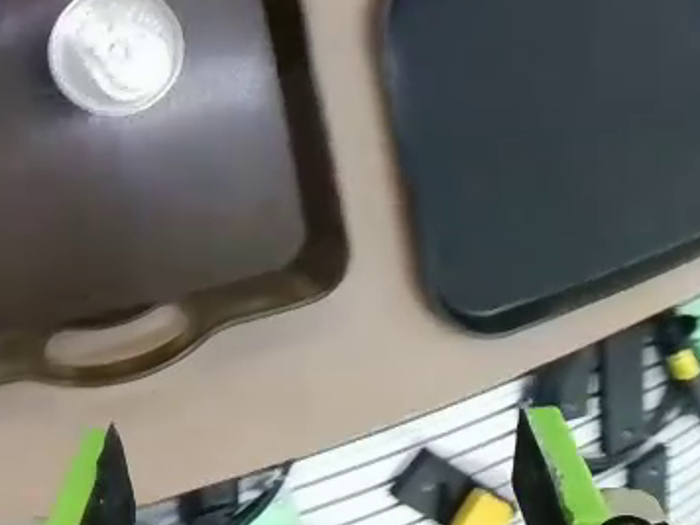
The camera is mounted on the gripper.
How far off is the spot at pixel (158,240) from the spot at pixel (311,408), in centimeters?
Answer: 15.1 cm
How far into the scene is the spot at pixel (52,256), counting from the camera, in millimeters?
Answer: 377 mm
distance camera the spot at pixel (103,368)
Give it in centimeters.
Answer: 38.4 cm
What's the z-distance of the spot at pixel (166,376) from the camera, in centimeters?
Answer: 41.9 cm
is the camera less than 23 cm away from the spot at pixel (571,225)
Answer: no
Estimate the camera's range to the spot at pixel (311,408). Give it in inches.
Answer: 18.1 in
